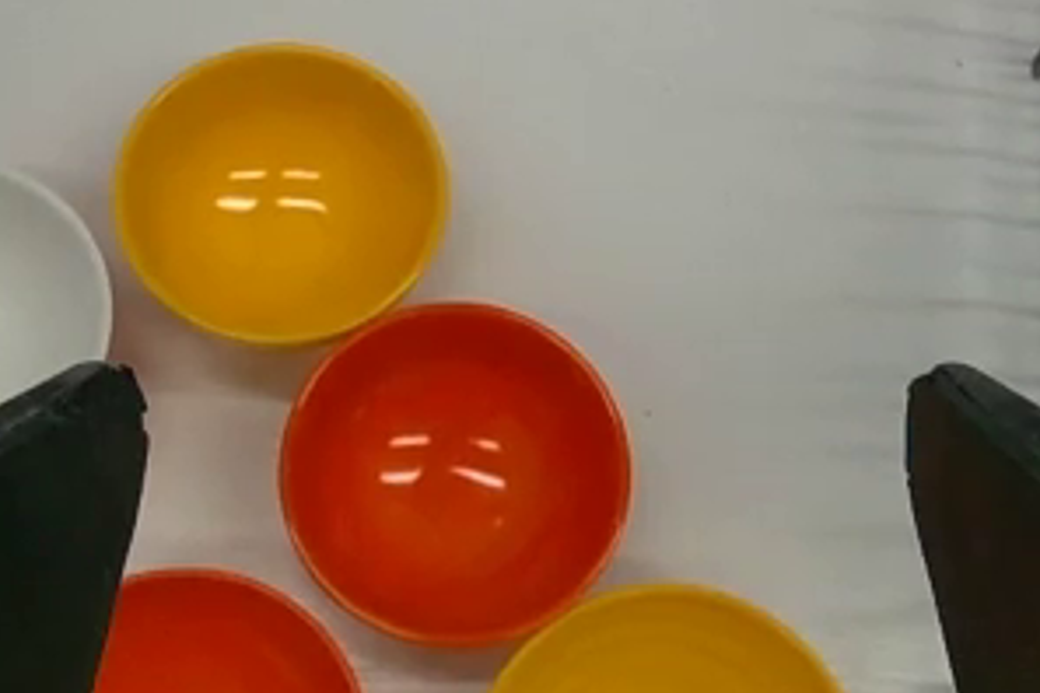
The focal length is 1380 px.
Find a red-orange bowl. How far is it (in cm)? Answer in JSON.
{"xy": [449, 467], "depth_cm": 45.9}
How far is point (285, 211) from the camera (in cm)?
48.6
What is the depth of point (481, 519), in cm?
45.4
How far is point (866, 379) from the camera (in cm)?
52.0
